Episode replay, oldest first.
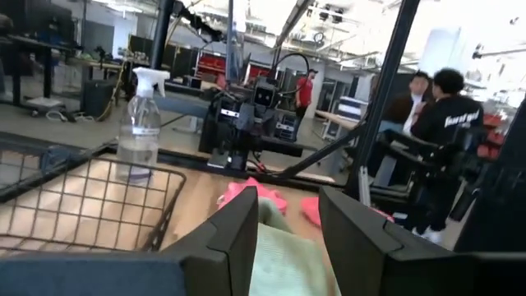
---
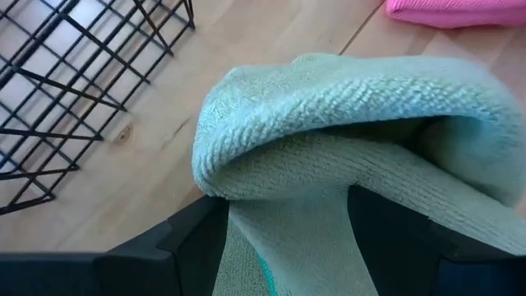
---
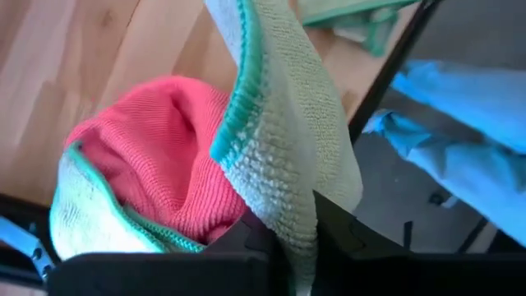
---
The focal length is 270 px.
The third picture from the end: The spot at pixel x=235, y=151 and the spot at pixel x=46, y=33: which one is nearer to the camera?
spot at pixel x=235, y=151
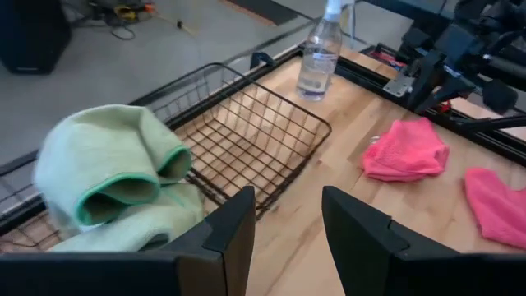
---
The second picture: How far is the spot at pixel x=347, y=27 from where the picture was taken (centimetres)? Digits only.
19.2
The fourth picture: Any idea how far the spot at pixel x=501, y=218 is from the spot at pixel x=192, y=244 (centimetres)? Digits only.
65.6
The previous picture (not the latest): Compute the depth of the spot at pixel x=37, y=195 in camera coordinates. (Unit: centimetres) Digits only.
25.6
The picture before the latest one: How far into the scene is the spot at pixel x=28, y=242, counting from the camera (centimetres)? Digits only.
22.7
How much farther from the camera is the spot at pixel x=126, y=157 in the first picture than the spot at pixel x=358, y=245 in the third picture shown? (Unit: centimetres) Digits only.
51.3
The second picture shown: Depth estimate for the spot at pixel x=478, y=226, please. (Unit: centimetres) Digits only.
9.2
